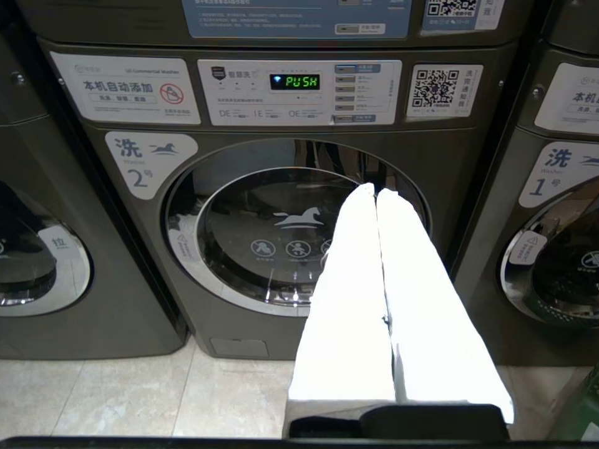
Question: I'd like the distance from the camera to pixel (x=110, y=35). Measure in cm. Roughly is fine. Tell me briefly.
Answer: By my estimate, pixel (x=110, y=35) is 55 centimetres from the camera.

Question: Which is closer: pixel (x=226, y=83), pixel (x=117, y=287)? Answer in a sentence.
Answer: Comparing pixel (x=226, y=83) with pixel (x=117, y=287), the nearer to the camera is pixel (x=226, y=83).

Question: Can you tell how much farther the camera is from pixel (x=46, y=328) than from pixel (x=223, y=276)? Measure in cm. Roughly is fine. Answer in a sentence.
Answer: The depth of pixel (x=46, y=328) exceeds that of pixel (x=223, y=276) by 22 centimetres.

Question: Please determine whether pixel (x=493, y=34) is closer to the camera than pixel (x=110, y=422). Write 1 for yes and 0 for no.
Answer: 1

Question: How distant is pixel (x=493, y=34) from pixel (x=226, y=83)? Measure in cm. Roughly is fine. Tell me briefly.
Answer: From pixel (x=226, y=83) to pixel (x=493, y=34) it is 37 centimetres.

